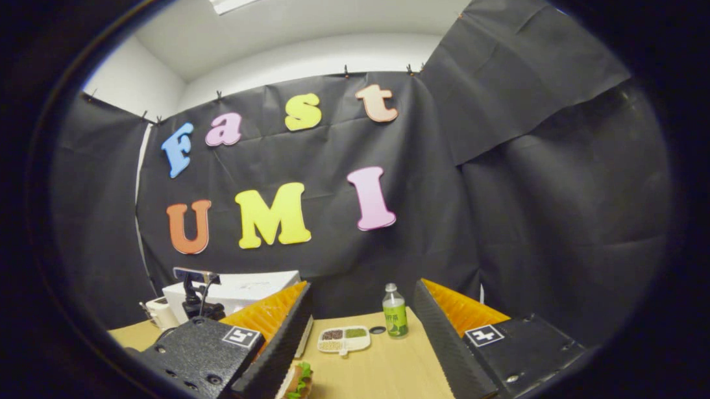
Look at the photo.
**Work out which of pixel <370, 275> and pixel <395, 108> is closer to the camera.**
pixel <370, 275>

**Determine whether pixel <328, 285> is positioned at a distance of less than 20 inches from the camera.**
no

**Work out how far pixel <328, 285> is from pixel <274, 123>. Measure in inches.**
36.7 inches

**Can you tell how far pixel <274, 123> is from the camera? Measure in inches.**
37.9 inches

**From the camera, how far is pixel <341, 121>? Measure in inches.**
38.6 inches

